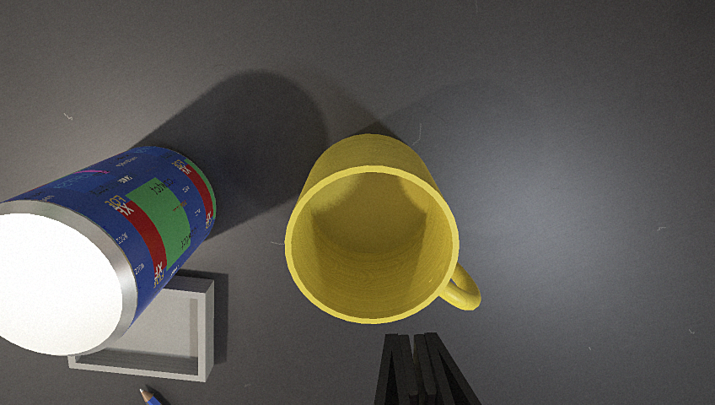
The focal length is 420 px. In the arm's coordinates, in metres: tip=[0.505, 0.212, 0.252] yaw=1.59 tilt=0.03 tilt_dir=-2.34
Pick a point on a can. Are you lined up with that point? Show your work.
Can: pixel (98, 248)
Spot straight below the gripper: (379, 160)
Gap right in the image ≈ -0.115 m
Gap up in the image ≈ -0.007 m
Image right, in the arm's axes = (cos(yaw), sin(yaw)) = (cos(1.59), sin(1.59)) = (-0.019, 1.000)
Image up, in the arm's axes = (-sin(yaw), cos(yaw)) = (-1.000, -0.019)
Move = gap right * image right + gap up * image up = -0.115 * (-0.019, 1.000) + (-0.007) * (-1.000, -0.019) = (0.009, -0.115) m
Target = tip + move = (0.505, 0.212) + (0.009, -0.115) = (0.514, 0.097) m
Length of the move = sqrt(0.009^2 + (-0.115)^2) = 0.115 m
Lined up (within 0.02 m)? 0.115 >= 0.02, so no
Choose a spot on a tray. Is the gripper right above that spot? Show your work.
Tray: pixel (164, 336)
Spot straight below the gripper: (379, 160)
Gap right in the image ≈ -0.158 m
Gap up in the image ≈ -0.128 m
Image right, in the arm's axes = (cos(yaw), sin(yaw)) = (cos(1.59), sin(1.59)) = (-0.019, 1.000)
Image up, in the arm's axes = (-sin(yaw), cos(yaw)) = (-1.000, -0.019)
Move = gap right * image right + gap up * image up = -0.158 * (-0.019, 1.000) + (-0.128) * (-1.000, -0.019) = (0.131, -0.156) m
Target = tip + move = (0.505, 0.212) + (0.131, -0.156) = (0.636, 0.056) m
Length of the move = sqrt(0.131^2 + (-0.156)^2) = 0.204 m
Lined up (within 0.02 m)? 0.204 >= 0.02, so no
